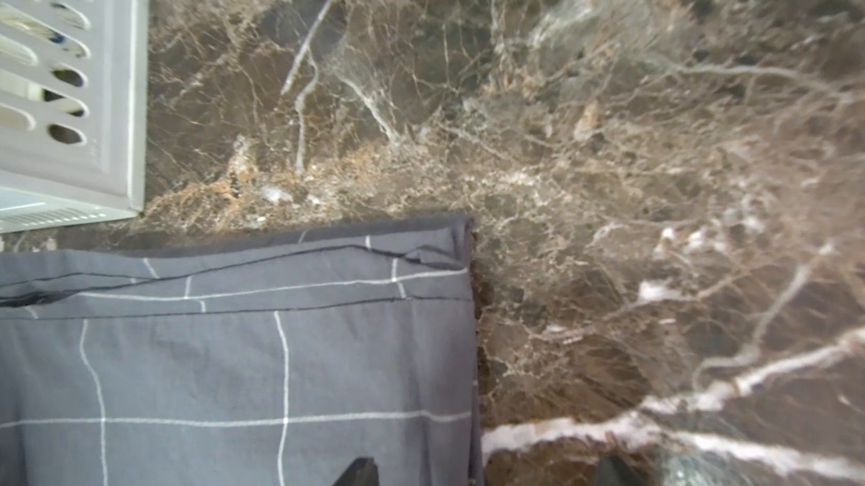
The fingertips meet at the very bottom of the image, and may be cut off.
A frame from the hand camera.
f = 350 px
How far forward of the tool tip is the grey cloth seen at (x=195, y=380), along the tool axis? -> 2.0 inches
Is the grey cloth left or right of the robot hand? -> Left
